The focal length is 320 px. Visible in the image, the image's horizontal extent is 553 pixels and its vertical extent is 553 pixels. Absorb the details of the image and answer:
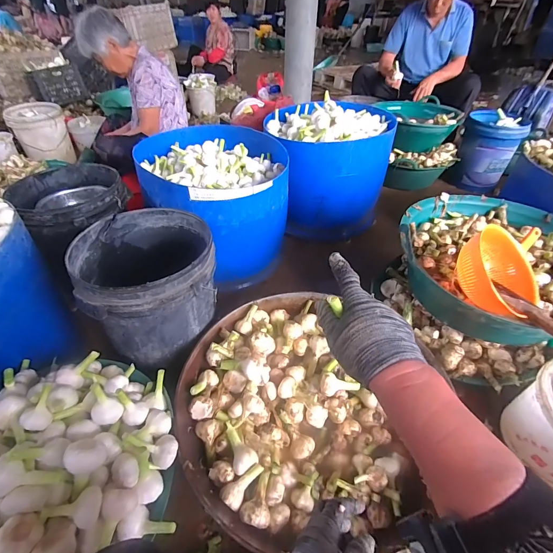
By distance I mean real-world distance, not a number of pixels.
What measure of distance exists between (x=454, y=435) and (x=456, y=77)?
2.57m

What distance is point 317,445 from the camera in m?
0.76

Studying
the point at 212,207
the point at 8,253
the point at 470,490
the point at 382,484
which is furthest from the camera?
the point at 212,207

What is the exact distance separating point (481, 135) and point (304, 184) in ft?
4.05

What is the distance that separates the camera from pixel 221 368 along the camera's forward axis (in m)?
0.82

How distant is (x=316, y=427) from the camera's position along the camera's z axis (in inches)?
30.79

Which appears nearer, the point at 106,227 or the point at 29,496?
the point at 29,496

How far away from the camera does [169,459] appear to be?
2.025 feet

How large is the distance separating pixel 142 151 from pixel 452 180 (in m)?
1.81

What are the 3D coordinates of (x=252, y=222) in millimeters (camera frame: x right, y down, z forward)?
(-85, -185, 1096)

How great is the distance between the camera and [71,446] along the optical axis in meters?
0.55

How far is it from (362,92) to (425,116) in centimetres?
56.4

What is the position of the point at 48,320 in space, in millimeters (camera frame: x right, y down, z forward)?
(-668, 130, 900)

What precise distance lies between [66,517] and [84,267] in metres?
0.56

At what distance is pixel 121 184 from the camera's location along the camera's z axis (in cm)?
112.3

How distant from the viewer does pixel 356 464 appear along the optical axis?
71.8cm

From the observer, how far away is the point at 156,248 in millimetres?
1034

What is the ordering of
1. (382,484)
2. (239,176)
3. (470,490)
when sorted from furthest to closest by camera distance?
(239,176), (382,484), (470,490)

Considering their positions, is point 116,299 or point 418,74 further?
point 418,74

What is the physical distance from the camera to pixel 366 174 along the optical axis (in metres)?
1.36

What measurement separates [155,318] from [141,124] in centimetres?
140.6

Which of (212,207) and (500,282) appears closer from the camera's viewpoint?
(500,282)

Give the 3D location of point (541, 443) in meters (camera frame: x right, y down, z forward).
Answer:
(0.595, 0.376, 0.733)
